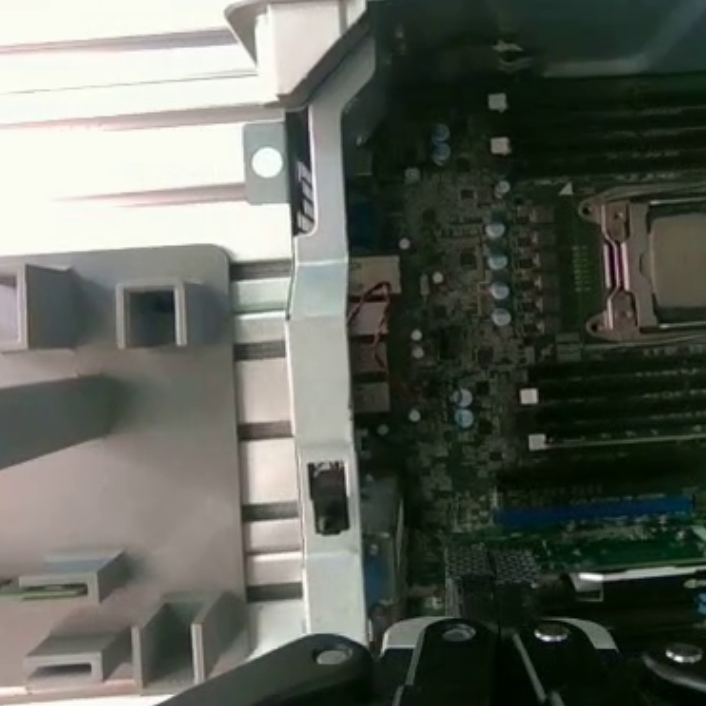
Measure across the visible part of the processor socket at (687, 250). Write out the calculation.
Actual size ≈ 7.5 cm
Endpoints: (682, 182), (694, 340)
Size in pixels = √((694 − 682)² + (340 − 182)²) = 158 px
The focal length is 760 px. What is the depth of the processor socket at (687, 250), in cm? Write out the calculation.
Depth = focal length × actual size / size in pixels = 760 × 7.5 / 158 = 36.1 cm
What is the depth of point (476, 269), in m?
0.357
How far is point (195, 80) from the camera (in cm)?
37.7
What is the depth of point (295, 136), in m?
0.223
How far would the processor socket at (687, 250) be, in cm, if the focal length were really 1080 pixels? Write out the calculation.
Depth = focal length × actual size / size in pixels = 1080 × 7.5 / 158 = 51.3 cm
